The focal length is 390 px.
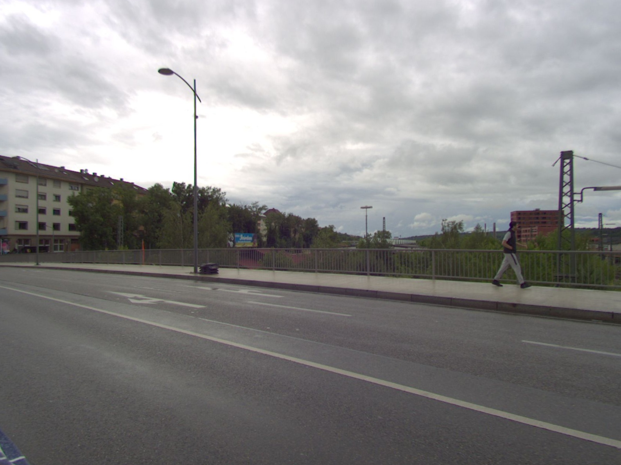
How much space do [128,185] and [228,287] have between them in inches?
2891

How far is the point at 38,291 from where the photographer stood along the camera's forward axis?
11508mm

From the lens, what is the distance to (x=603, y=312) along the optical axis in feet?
25.4

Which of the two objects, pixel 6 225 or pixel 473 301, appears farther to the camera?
pixel 6 225

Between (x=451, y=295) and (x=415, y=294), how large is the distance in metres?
0.91

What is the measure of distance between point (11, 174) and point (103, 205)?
65.4 ft

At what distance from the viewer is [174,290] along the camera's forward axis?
39.0 feet

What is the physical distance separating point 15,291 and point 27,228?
75.8 m

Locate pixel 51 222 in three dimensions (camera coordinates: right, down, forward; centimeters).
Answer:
(-5305, -190, 7764)

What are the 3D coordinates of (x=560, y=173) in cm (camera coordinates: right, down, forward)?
(1055, -244, 1691)

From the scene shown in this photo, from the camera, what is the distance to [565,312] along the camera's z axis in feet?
26.5

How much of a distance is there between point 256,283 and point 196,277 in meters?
3.69

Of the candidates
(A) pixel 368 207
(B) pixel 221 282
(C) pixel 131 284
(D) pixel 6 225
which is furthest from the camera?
(D) pixel 6 225

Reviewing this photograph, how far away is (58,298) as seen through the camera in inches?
385

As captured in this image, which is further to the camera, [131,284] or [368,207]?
[368,207]

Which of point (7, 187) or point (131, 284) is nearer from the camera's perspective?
point (131, 284)

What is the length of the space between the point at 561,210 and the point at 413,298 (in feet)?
35.0

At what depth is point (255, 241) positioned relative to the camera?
61.2m

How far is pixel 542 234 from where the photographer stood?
46046 mm

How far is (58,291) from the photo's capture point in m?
11.5

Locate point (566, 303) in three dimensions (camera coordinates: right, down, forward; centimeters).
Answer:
(521, 141, 819)

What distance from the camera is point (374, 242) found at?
70508 millimetres

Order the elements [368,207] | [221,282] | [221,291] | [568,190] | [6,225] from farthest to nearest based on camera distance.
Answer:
1. [6,225]
2. [368,207]
3. [568,190]
4. [221,282]
5. [221,291]
